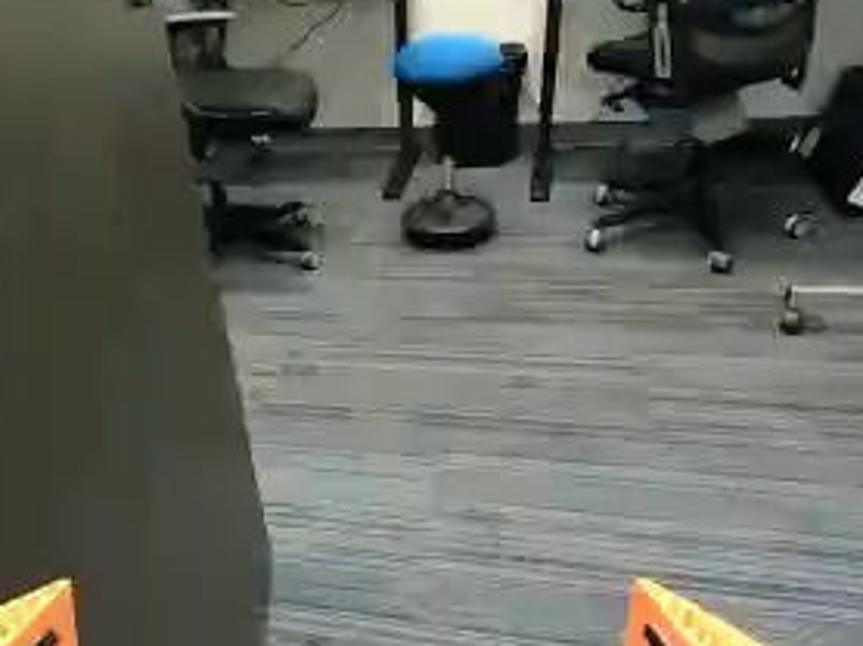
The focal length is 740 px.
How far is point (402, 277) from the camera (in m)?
2.27
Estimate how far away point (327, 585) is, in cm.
135.1
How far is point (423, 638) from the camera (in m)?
1.24
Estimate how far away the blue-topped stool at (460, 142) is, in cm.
208.7
